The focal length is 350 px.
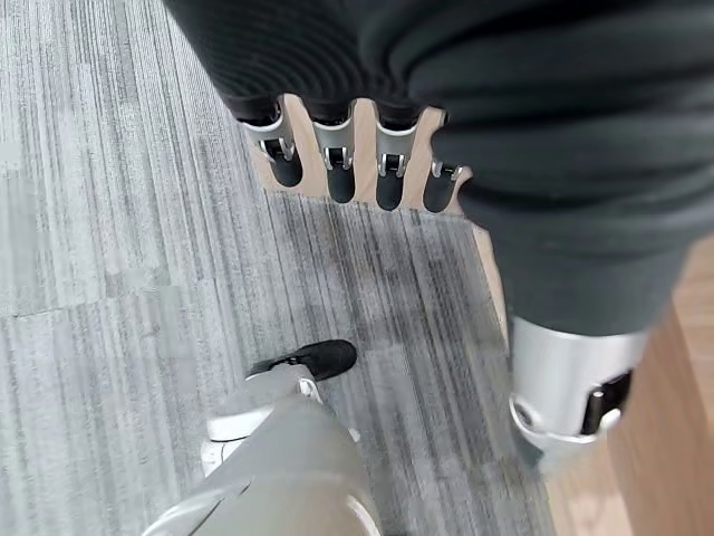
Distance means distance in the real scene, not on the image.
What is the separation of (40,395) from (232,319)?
0.975 feet

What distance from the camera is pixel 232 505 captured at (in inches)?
5.90

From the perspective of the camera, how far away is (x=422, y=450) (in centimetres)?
61.9

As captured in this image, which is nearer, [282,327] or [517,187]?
[517,187]

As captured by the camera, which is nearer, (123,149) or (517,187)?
(517,187)

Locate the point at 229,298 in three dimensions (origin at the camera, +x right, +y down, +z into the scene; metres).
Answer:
(-0.235, 0.020, 0.599)

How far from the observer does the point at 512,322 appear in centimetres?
7.4

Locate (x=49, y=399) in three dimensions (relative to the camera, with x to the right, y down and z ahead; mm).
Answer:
(-483, 171, 530)

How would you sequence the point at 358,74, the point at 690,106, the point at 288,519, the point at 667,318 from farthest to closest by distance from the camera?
the point at 667,318
the point at 288,519
the point at 358,74
the point at 690,106

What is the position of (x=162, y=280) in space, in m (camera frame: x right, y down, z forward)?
(-0.341, -0.011, 0.585)

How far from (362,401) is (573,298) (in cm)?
59.0

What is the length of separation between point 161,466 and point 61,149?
552mm

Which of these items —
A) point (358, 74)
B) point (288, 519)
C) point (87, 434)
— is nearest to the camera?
point (358, 74)

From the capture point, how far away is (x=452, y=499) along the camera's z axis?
24.21 inches

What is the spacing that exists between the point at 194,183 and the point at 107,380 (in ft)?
1.157

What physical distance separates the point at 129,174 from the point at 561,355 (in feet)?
2.385

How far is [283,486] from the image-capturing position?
6.42 inches

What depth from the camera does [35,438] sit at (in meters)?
0.513

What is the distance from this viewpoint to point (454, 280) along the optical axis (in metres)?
0.680

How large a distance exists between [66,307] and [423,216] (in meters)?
0.629

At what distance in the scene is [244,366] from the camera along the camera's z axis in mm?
588

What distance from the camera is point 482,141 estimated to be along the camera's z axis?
5.6 centimetres

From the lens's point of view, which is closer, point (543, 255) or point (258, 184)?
point (543, 255)
